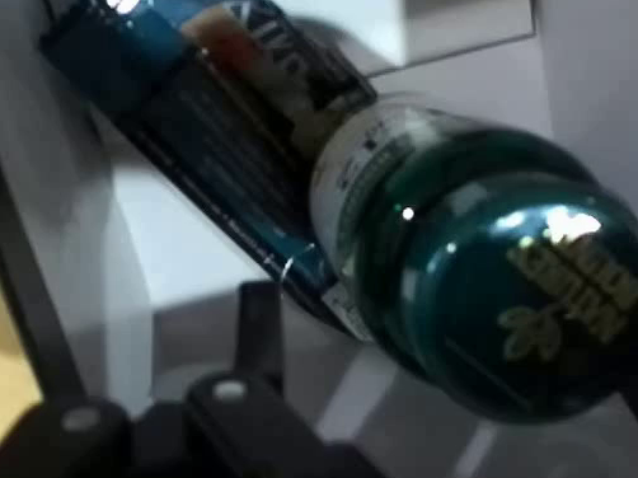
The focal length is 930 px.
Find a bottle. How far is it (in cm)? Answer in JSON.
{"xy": [489, 253], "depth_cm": 14.2}
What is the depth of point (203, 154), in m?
0.204
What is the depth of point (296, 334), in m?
0.249
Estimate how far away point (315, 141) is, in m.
0.200
